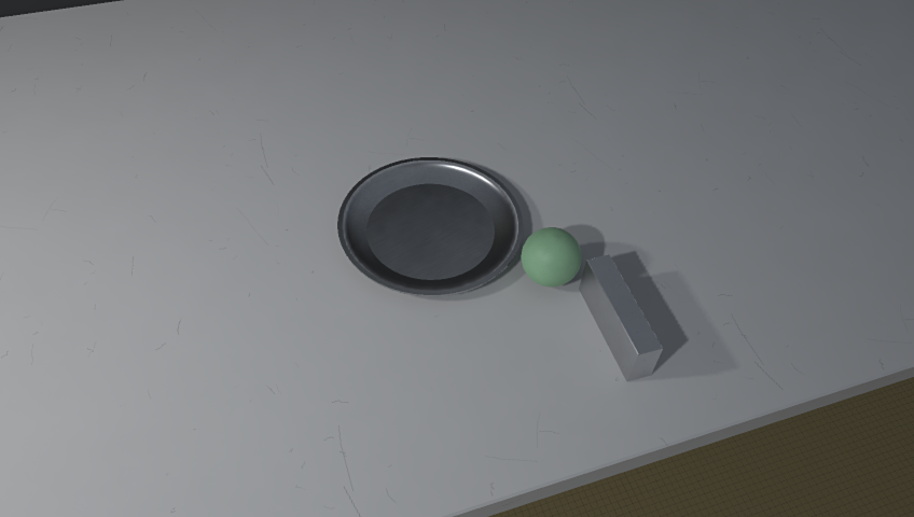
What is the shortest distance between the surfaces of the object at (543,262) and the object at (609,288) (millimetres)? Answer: 5
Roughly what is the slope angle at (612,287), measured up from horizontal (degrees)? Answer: 0
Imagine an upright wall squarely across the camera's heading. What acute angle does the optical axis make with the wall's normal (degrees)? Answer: 51
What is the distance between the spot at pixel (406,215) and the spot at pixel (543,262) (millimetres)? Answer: 164
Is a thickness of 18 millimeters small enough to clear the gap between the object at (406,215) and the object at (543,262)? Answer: no
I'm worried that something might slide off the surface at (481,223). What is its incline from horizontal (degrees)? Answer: 0
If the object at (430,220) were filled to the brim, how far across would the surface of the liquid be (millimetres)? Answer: 176
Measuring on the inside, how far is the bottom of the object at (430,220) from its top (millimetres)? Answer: 13
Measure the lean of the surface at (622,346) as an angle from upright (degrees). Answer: 0
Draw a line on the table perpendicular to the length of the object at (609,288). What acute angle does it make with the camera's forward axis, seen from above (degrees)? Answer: 72
